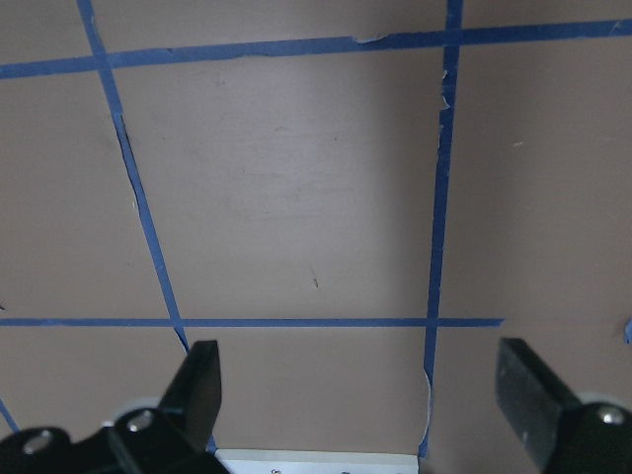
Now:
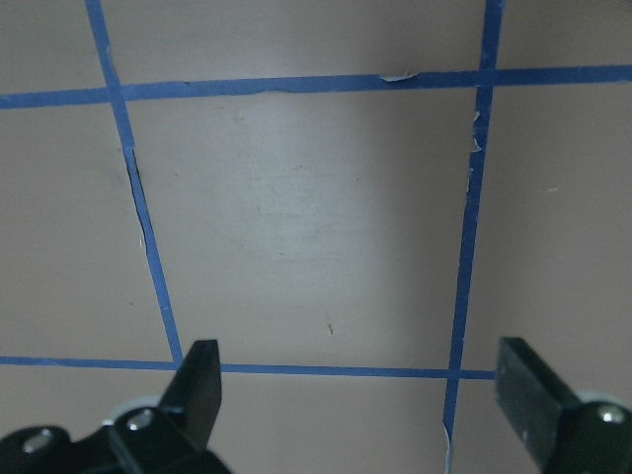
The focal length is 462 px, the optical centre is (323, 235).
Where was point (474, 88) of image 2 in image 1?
[441, 47]
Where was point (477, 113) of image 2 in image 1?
[445, 71]
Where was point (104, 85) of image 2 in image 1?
[90, 53]
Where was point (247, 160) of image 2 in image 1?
[230, 123]
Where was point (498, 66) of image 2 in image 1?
[463, 26]
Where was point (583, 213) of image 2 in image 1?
[547, 166]
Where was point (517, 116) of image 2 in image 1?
[483, 73]
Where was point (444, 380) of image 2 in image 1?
[423, 328]
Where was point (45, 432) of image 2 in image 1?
on the gripper
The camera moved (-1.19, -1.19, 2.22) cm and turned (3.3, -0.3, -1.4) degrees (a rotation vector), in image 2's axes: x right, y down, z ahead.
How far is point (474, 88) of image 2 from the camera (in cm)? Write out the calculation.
In image 1: (441, 47)
Lens distortion: small
With the camera's turn undone = (441, 47) rotated by (-3.3, 0.3, 1.4) degrees = (445, 80)
Parallax in x = 445 - 474 = -29 px
Pixels from centre = 445 - 323 = 122 px
Depth = (focal length · move right - pixels from centre · move ahead) / parallax = (462 · (-1.19) - 122 · 2.22) / (-29) = (-549.78 - 270.84) / (-29) = -820.62 / (-29) = 28.3 cm
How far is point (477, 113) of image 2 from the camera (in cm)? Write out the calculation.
In image 1: (445, 71)
Lens distortion: small
With the camera's turn undone = (445, 71) rotated by (-3.3, 0.3, 1.4) degrees = (449, 103)
Parallax in x = 449 - 477 = -28 px
Pixels from centre = 449 - 323 = 126 px
Depth = (focal length · move right - pixels from centre · move ahead) / parallax = (462 · (-1.19) - 126 · 2.22) / (-28) = (-549.78 - 279.72) / (-28) = -829.5 / (-28) = 29.6 cm
